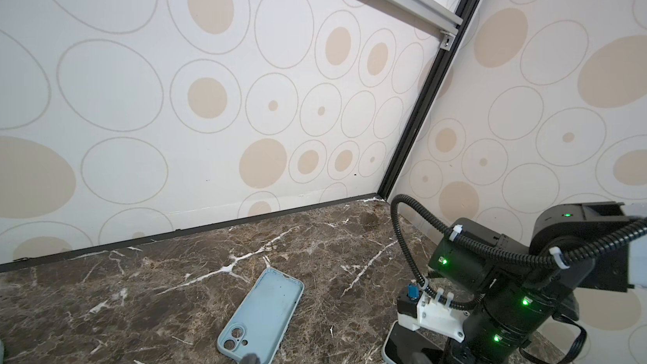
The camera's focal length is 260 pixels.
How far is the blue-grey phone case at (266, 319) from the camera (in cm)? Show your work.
Real size ~ 7.5 cm
Edges: (239, 307), (286, 329)
Size in pixels = sqrt((286 - 239)**2 + (329 - 307)**2) = 52 px
Depth = focal length * real size / size in pixels = 260 * 7.5 / 52 = 37.5 cm
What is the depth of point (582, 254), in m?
0.212
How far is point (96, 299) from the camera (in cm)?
33.6
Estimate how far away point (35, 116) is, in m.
0.302
